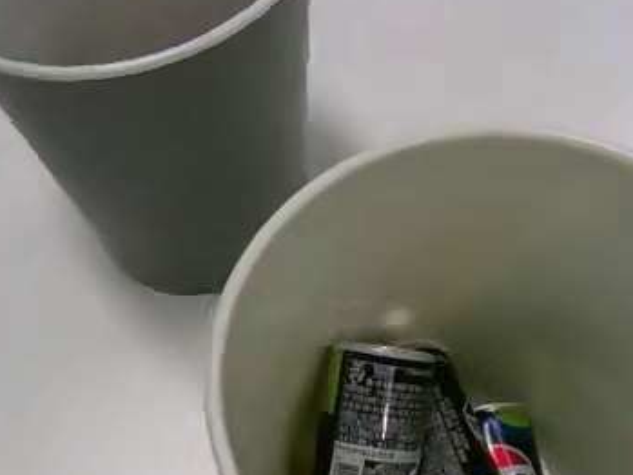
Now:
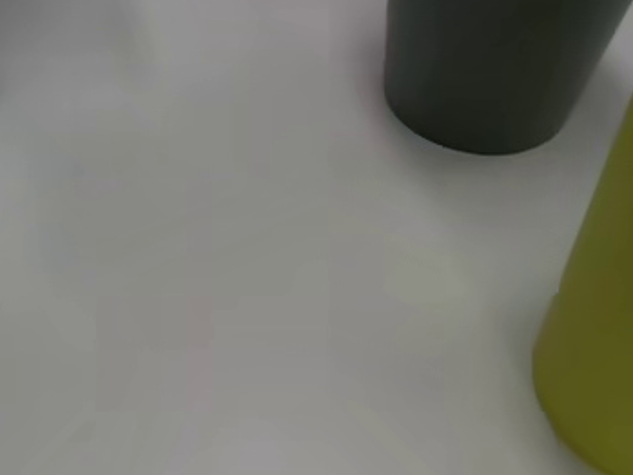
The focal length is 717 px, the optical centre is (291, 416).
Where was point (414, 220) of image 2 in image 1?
[167, 398]
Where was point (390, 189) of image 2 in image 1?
[137, 367]
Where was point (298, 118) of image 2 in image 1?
[28, 309]
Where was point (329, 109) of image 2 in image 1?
[58, 286]
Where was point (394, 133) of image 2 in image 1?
[130, 294]
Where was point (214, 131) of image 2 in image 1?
out of view
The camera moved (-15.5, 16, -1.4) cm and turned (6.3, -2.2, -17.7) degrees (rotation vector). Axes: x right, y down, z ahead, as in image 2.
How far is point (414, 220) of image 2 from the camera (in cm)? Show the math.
Same point in image 1: (167, 398)
Lens distortion: small
Without the rotation = (167, 398) rotated by (-6.3, 2.2, 17.7) degrees = (194, 443)
Parallax in y = 443 − 220 = 223 px
Pixels from centre = 443 − 416 = 27 px
Depth = (focal length × move down − pixels from centre × move ahead) ÷ parallax = (717 × 16 − 27 × (-1.4)) ÷ 223 = (11472 − (-37.8)) ÷ 223 = 11509.8 ÷ 223 = 51.6 cm
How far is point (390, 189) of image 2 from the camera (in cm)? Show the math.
Same point in image 1: (137, 367)
Lens distortion: small
Without the rotation = (137, 367) rotated by (-6.3, 2.2, 17.7) degrees = (176, 405)
Parallax in y = 405 − 189 = 216 px
Pixels from centre = 405 − 416 = -11 px
Depth = (focal length × move down − pixels from centre × move ahead) ÷ parallax = (717 × 16 − (-11) × (-1.4)) ÷ 216 = (11472 − 15.4) ÷ 216 = 11456.6 ÷ 216 = 53.0 cm
